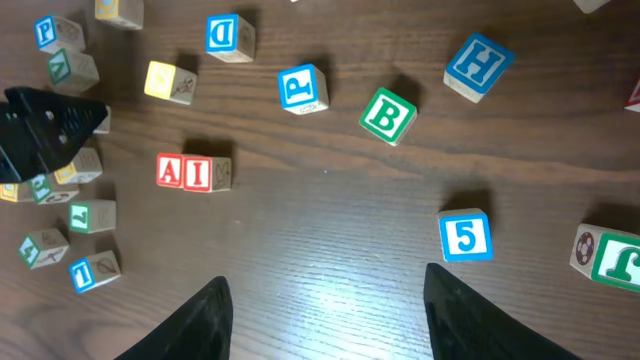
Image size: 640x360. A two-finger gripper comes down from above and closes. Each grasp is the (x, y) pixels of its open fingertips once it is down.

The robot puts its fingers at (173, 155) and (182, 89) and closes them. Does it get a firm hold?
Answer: No

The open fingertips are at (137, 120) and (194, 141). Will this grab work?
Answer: No

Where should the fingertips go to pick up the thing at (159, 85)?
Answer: [[167, 122], [192, 49]]

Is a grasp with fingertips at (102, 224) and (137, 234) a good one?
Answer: No

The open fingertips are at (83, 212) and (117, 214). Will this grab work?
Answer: Yes

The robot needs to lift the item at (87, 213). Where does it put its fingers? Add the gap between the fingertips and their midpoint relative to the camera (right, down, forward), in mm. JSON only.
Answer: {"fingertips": [[94, 186], [98, 240]], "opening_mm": 59, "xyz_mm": [-239, 39, 350]}

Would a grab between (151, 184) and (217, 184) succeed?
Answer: No

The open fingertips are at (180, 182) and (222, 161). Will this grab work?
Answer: No

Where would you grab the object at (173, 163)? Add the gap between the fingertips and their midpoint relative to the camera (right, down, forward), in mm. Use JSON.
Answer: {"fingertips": [[199, 199], [202, 144]], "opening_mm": 52, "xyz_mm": [-108, -6, 304]}

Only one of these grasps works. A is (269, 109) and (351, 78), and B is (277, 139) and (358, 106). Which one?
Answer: A

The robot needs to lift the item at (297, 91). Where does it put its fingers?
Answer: [[279, 100], [339, 86]]

